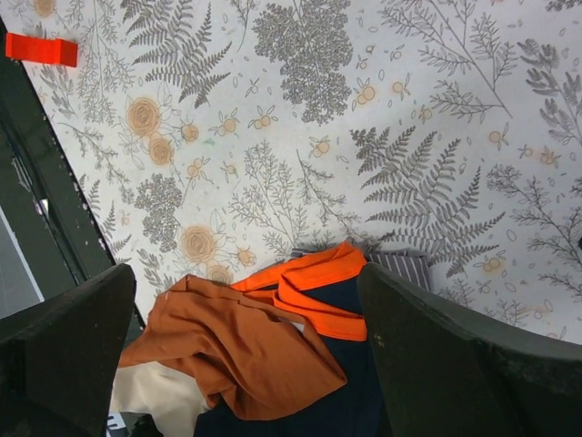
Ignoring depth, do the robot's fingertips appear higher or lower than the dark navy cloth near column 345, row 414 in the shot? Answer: Higher
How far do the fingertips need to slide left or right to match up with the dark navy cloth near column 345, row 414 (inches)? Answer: 3.3 in to the right
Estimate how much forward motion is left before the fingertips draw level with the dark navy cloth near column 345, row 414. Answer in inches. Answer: Approx. 0.3 in
